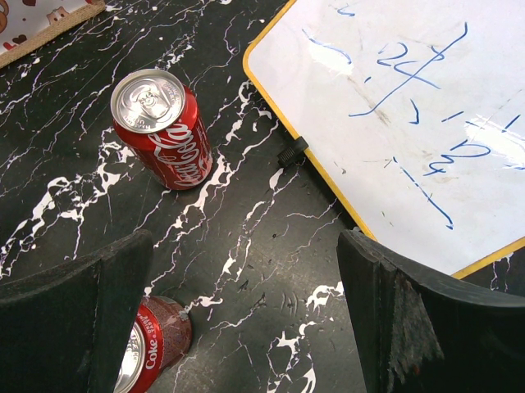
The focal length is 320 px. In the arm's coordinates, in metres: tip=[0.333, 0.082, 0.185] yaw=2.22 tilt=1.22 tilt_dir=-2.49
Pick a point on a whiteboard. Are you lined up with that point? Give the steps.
Whiteboard: pixel (402, 93)
Spot straight below the gripper: (251, 275)
Offset right in the picture ≈ 0.131 m
Offset up in the picture ≈ 0.143 m
Picture right, in the arm's axes = (cos(yaw), sin(yaw)) = (cos(2.22), sin(2.22)) = (-0.605, 0.797)
Picture up, in the arm's axes = (-sin(yaw), cos(yaw)) = (-0.797, -0.605)
Move = offset right × picture right + offset up × picture up = 0.131 × (-0.605, 0.797) + 0.143 × (-0.797, -0.605) = (-0.193, 0.018) m
Target = tip + move = (0.333, 0.082) + (-0.193, 0.018) = (0.140, 0.100) m
Distance to move = √((-0.193)² + 0.018²) = 0.194 m
Lined up (within 0.02 m)? 0.194 ≥ 0.02, so no
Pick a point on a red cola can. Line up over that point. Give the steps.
Red cola can: pixel (157, 120)
Spot straight below the gripper: (251, 275)
Offset right in the picture ≈ -0.064 m
Offset up in the picture ≈ 0.095 m
Picture right, in the arm's axes = (cos(yaw), sin(yaw)) = (cos(2.22), sin(2.22)) = (-0.605, 0.797)
Picture up, in the arm's axes = (-sin(yaw), cos(yaw)) = (-0.797, -0.605)
Move = offset right × picture right + offset up × picture up = -0.064 × (-0.605, 0.797) + 0.095 × (-0.797, -0.605) = (-0.037, -0.108) m
Target = tip + move = (0.333, 0.082) + (-0.037, -0.108) = (0.296, -0.026) m
Distance to move = √((-0.037)² + (-0.108)²) = 0.114 m
Lined up to begin with (within 0.02 m)? 0.114 ≥ 0.02, so no
